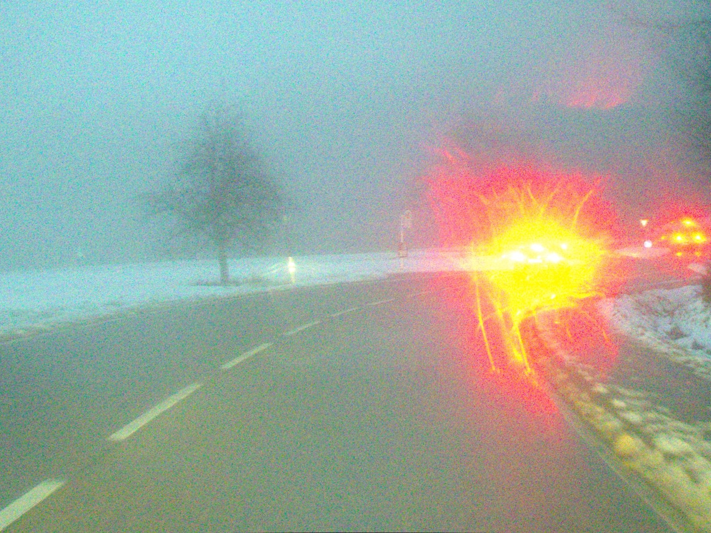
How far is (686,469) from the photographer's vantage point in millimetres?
9950

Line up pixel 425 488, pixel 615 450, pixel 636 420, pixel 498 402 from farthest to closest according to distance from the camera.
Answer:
pixel 498 402
pixel 636 420
pixel 615 450
pixel 425 488

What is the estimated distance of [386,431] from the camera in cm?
1192

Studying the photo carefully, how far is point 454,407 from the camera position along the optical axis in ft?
46.2

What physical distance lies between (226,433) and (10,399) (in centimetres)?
297

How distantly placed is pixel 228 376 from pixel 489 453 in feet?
19.4

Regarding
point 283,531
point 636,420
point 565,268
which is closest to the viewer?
point 283,531

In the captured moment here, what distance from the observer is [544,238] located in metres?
54.8

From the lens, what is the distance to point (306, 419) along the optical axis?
1286cm

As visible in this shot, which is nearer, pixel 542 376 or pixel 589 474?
pixel 589 474

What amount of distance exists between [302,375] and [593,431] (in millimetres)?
4607

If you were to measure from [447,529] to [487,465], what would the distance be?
2423 millimetres

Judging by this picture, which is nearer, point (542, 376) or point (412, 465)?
point (412, 465)

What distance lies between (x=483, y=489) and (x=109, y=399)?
5.21 meters

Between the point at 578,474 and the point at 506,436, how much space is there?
1831mm

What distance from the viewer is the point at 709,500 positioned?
8908 mm

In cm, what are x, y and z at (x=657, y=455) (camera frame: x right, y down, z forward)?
(215, 134, 1087)

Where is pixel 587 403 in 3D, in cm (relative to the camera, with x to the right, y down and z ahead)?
(216, 127, 1420)

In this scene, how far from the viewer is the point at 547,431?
12.7 m

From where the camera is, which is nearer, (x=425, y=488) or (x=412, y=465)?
(x=425, y=488)

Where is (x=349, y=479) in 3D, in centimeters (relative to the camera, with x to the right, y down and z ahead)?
(-4, 132, 949)

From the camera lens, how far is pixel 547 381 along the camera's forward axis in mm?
16772

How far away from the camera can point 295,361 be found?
698 inches
